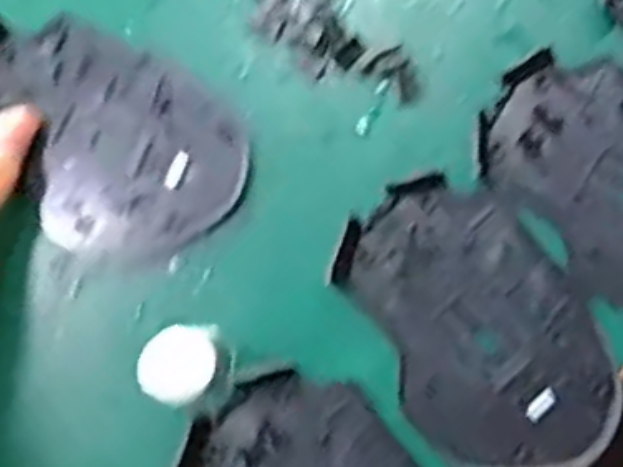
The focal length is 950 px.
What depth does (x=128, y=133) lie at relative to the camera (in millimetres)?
370

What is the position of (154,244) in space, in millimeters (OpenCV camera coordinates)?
(-58, 3, 367)

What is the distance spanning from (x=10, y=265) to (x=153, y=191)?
5.8 cm

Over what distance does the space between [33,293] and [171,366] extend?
0.272ft

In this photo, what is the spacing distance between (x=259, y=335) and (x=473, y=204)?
92 millimetres

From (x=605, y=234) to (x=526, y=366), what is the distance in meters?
0.057

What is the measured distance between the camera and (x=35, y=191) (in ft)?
1.220

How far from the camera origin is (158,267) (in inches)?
14.44

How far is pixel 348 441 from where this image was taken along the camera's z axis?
0.351 metres

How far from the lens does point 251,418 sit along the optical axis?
0.352 meters

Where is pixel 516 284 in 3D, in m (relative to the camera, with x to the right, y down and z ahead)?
(0.076, 0.019, 0.351)

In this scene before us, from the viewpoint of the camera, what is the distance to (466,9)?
1.200 ft

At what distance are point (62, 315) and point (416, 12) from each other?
0.176 meters

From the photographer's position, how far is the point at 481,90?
0.359 m

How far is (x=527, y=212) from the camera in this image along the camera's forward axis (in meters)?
0.351

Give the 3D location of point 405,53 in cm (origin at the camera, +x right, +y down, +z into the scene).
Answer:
(3.6, -7.0, 36.4)

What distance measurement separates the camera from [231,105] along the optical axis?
0.367 m

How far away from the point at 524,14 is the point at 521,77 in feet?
0.098
